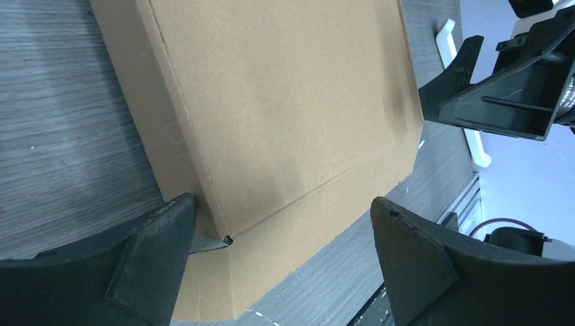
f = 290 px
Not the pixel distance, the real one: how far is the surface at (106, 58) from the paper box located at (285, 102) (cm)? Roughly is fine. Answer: 11 cm
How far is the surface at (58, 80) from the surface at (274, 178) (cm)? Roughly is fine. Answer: 13 cm
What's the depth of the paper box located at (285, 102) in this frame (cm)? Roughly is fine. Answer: 18 cm
